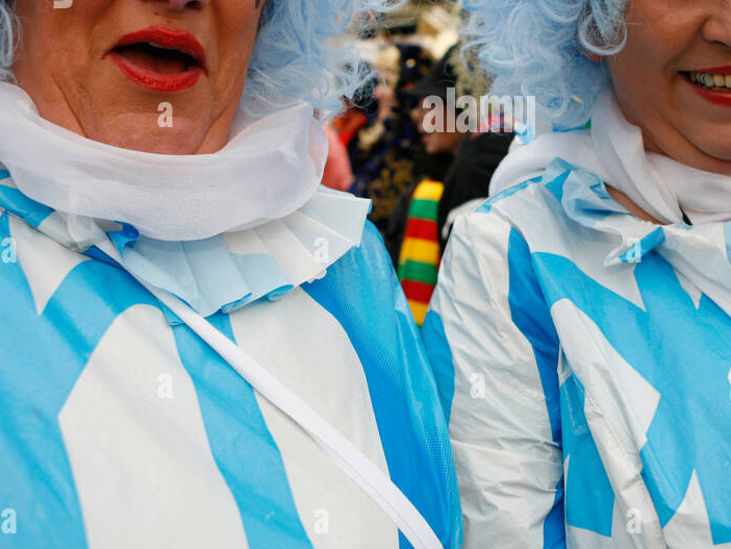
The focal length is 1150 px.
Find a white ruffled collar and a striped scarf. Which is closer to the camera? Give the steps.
White ruffled collar: pixel (191, 266), depth: about 93.1 cm
Striped scarf: pixel (421, 248), depth: about 183.7 cm
Compare the depths: 93.1 < 183.7
Closer: white ruffled collar
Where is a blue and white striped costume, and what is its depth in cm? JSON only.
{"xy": [696, 395], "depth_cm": 95.2}
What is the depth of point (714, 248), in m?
0.990
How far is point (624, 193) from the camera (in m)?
1.063
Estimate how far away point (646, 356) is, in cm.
97.2
